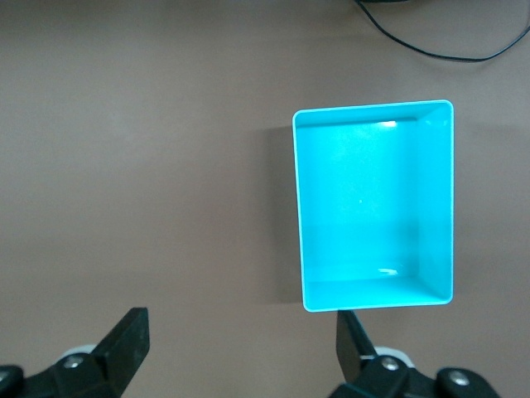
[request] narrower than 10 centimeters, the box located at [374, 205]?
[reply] no
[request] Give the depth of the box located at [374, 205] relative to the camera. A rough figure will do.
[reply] 23 inches
